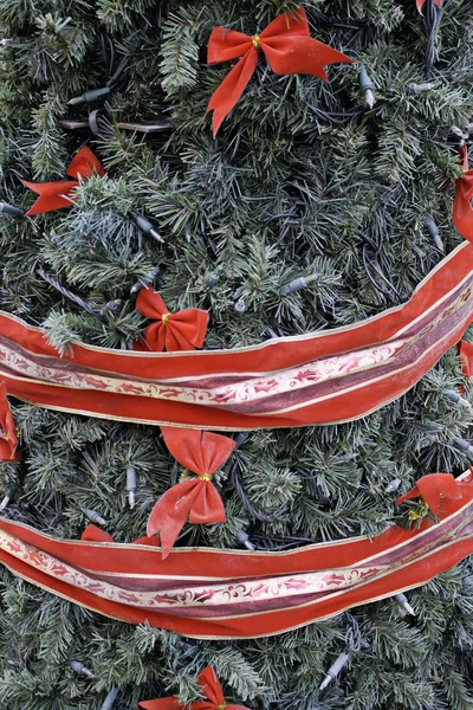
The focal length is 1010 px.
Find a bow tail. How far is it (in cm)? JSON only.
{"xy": [232, 88], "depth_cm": 86.9}
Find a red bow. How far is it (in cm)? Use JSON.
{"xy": [277, 52], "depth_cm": 85.4}
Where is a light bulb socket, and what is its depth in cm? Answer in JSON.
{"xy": [91, 96], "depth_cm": 93.1}
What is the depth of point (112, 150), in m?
0.937
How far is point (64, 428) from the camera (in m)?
0.961
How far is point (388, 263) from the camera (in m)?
0.972
